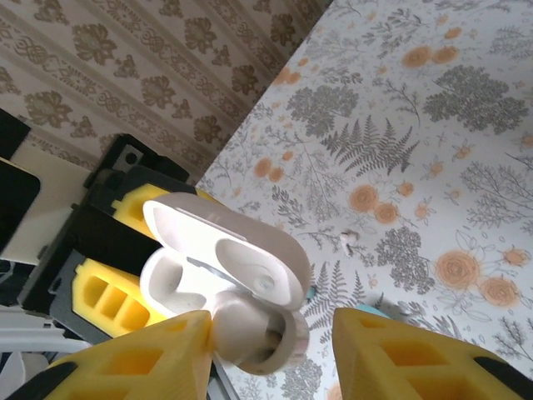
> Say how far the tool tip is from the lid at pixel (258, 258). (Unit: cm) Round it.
2 centimeters
